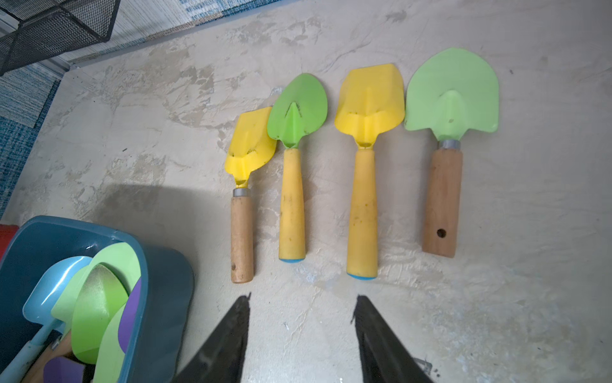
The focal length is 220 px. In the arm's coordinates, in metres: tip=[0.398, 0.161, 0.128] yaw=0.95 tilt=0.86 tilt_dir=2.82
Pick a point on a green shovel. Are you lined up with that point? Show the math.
Green shovel: at (453, 86)
Where the gripper would land if lowered vertically: (343, 293)
Offset right in the picture ≈ 0.114 m
Offset up in the picture ≈ 0.167 m
Picture right, in the arm's axes = (cos(yaw), sin(yaw)) = (cos(0.95), sin(0.95)) = (0.582, 0.813)
Picture up, in the arm's axes = (-sin(yaw), cos(yaw)) = (-0.813, 0.582)
Move = offset right · picture right + offset up · picture up = 0.114 · (0.582, 0.813) + 0.167 · (-0.813, 0.582) = (-0.069, 0.190) m
Target = tip + move = (0.398, 0.161) + (-0.069, 0.190) = (0.329, 0.351) m
Length of the move = √((-0.069)² + 0.190²) = 0.202 m
Lined up (within 0.02 m)? 0.202 ≥ 0.02, so no
